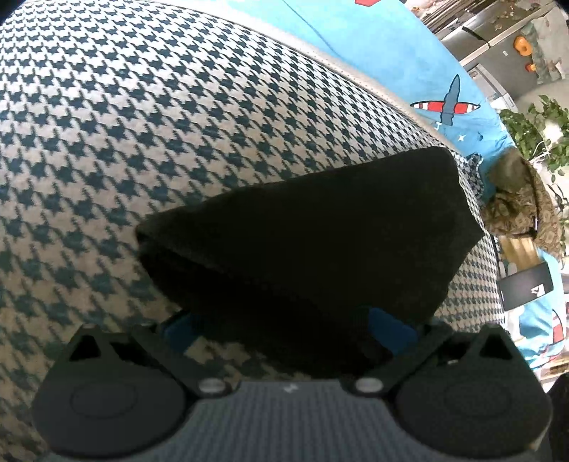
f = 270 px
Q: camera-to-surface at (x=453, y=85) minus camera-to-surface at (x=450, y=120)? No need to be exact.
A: -3 in
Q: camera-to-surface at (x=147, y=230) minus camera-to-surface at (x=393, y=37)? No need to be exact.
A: -7 in
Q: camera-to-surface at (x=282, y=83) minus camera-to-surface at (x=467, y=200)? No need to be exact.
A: -8 in
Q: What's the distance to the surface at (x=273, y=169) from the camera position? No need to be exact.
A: 8 in
